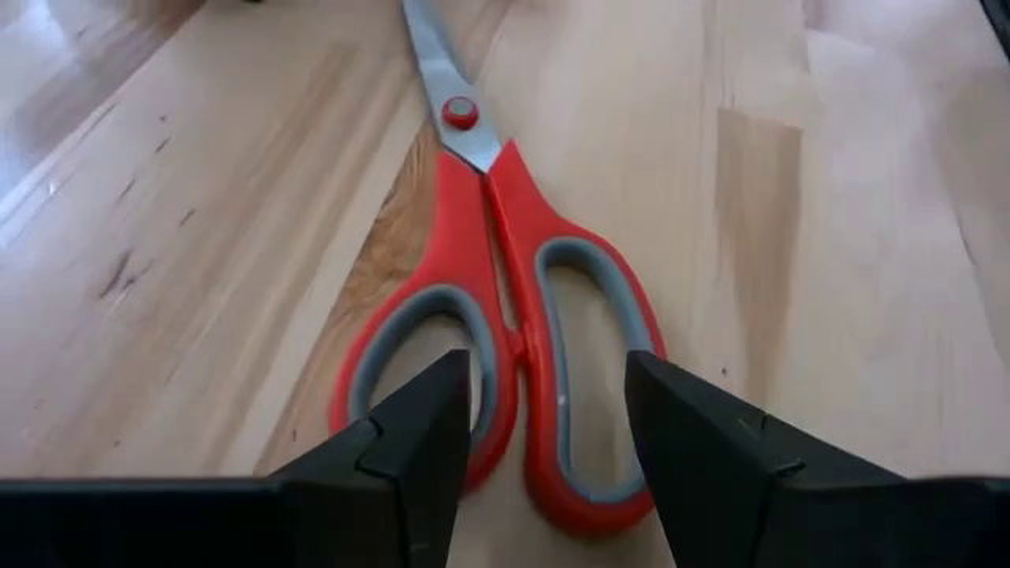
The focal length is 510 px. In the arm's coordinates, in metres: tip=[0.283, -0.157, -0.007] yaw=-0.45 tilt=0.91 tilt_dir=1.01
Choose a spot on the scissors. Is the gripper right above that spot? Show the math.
Scissors: pixel (450, 289)
Going straight down, the gripper lands at: (549, 387)
Offset right in the picture ~ -0.024 m
Offset up in the picture ~ 0.024 m
Picture right, in the arm's axes = (cos(yaw), sin(yaw)) = (cos(-0.45), sin(-0.45)) = (0.900, -0.435)
Picture up, in the arm's axes = (-sin(yaw), cos(yaw)) = (0.435, 0.900)
Move = offset right * picture right + offset up * picture up = -0.024 * (0.900, -0.435) + 0.024 * (0.435, 0.900) = (-0.011, 0.032) m
New position = tip + move = (0.283, -0.157) + (-0.011, 0.032) = (0.272, -0.125) m
Length of the move = sqrt((-0.011)**2 + 0.032**2) = 0.034 m
Lined up (within 0.02 m)? 0.034 >= 0.02, so no
